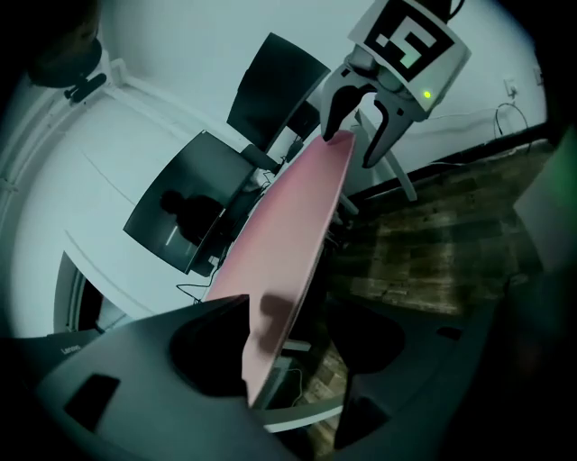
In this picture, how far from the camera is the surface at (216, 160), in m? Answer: About 0.569 meters from the camera.
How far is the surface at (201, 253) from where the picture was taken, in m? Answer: I'd estimate 0.586 meters.
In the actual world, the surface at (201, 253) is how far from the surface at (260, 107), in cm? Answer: Estimated: 77.4 centimeters.
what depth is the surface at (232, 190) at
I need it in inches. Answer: I'd estimate 23.4 inches.
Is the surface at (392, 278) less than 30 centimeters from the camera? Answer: nope
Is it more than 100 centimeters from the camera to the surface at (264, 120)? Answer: nope
